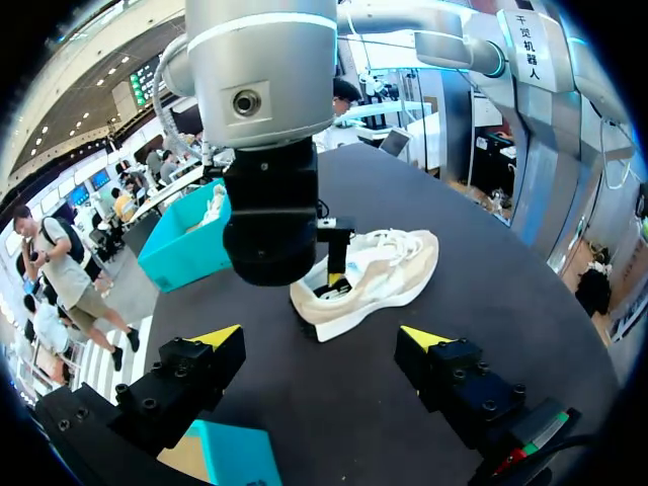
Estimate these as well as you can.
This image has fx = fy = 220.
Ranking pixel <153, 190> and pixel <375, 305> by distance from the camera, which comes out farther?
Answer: pixel <153, 190>
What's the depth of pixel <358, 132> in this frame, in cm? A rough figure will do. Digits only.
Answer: 320
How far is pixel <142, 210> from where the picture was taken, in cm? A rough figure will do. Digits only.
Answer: 180
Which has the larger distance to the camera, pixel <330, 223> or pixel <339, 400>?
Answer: pixel <339, 400>
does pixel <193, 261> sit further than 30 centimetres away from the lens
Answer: yes
